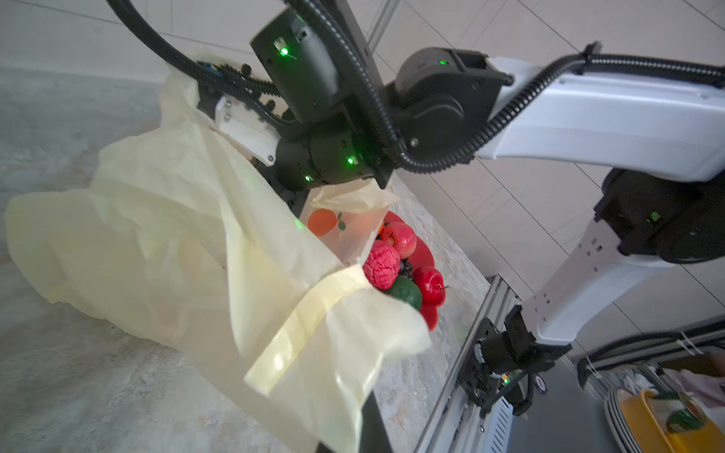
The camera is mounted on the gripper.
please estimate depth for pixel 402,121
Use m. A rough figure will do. 0.18 m
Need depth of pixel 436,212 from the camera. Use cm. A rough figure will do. 82 cm
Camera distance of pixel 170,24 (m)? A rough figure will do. 0.45 m
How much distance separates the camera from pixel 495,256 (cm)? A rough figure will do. 75 cm
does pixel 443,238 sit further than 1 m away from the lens no
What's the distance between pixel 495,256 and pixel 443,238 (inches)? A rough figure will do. 7 in
